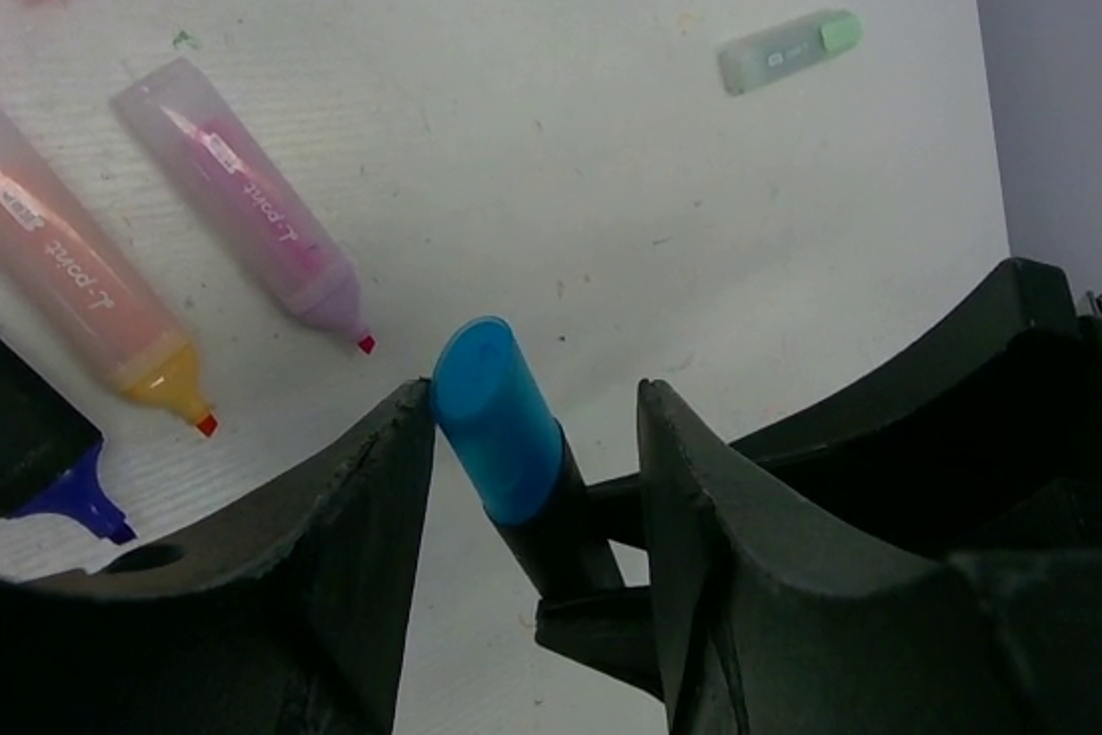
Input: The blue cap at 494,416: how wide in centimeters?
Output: My estimate is 2.0 cm.
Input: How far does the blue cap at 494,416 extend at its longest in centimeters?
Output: Roughly 3.8 cm at its longest.
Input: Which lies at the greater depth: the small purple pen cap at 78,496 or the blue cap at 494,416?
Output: The small purple pen cap, I'd say.
